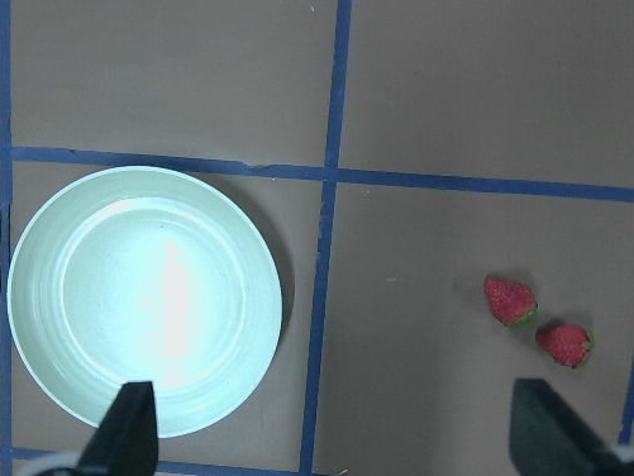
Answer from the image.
Is the plate near x=143, y=276 currently positioned left of the claw? True or false? True.
Please indicate whether the strawberry near x=511, y=301 is to the left or right of the robot's gripper in the image. Right.
